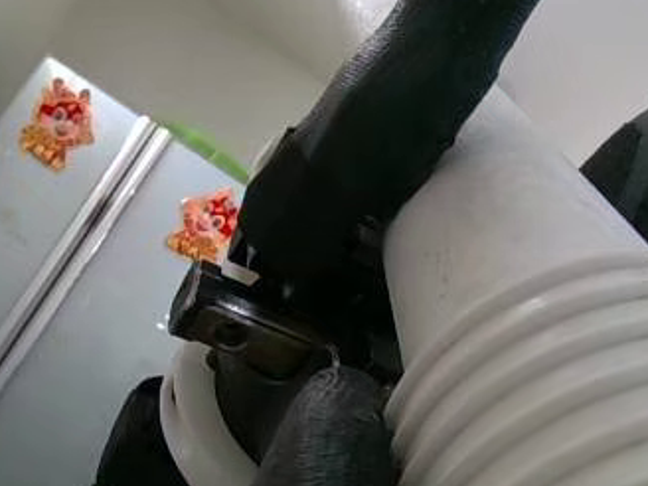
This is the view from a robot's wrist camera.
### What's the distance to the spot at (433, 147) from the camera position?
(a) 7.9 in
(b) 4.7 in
b

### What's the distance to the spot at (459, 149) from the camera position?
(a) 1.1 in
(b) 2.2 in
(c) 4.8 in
c

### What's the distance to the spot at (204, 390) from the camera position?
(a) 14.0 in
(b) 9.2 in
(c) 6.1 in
c

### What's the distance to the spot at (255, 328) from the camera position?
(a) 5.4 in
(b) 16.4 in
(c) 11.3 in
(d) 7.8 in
a

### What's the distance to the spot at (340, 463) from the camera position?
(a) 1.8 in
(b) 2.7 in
b

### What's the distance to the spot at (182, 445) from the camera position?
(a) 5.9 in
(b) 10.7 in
a

